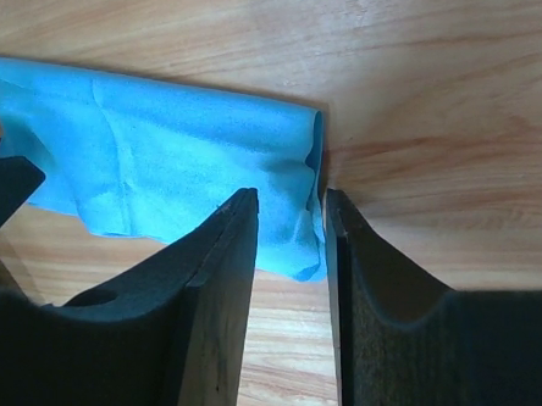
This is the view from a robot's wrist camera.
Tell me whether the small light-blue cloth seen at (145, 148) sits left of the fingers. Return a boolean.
true

